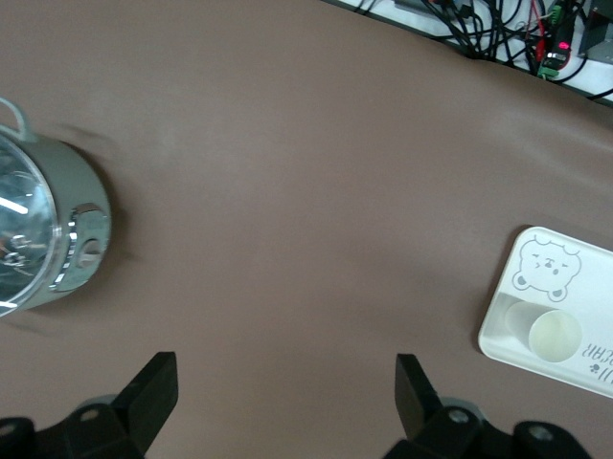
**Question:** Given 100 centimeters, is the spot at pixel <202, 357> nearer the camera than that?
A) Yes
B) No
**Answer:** A

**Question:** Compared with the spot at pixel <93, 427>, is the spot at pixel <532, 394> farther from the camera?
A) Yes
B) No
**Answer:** A

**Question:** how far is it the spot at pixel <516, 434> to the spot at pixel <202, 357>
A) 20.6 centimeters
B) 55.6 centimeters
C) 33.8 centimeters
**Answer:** B

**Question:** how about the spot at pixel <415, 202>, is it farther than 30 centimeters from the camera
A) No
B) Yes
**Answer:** B

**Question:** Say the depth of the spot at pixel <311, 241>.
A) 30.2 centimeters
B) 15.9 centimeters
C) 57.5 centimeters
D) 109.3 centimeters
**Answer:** C

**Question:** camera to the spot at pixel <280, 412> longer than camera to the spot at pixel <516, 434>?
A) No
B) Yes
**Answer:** B

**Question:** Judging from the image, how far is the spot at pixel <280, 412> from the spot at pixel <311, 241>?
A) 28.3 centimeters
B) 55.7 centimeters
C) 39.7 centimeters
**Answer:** A

